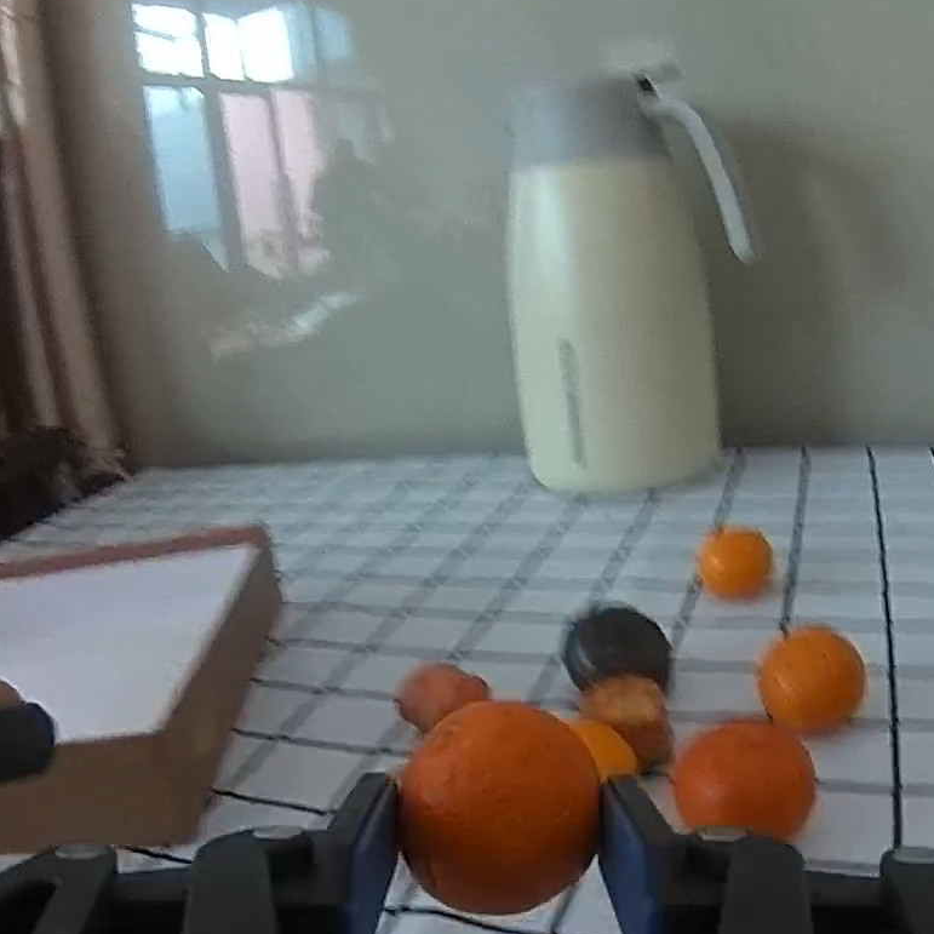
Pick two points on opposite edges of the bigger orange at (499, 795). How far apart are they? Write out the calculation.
Real size ≈ 3.1 cm
Edge pixels: (499, 702), (499, 914)
Size in pixels = 914 − 702 = 212 px
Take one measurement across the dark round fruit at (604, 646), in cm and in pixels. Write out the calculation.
Real size ≈ 4.2 cm
Edge pixels: (564, 645), (670, 648)
Size in pixels = √((670 − 564)² + (648 − 645)²) = 106 px
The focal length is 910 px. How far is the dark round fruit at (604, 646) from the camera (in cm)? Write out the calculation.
Distance from the camera = focal length × real size ÷ size in pixels = 910 × 4.2 ÷ 106 = 36.1 cm
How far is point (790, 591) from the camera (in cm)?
42.4
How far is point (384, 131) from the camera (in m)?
0.68
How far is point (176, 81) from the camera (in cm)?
72.5
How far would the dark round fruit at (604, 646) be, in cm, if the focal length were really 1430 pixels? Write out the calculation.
Distance from the camera = focal length × real size ÷ size in pixels = 1430 × 4.2 ÷ 106 = 56.7 cm
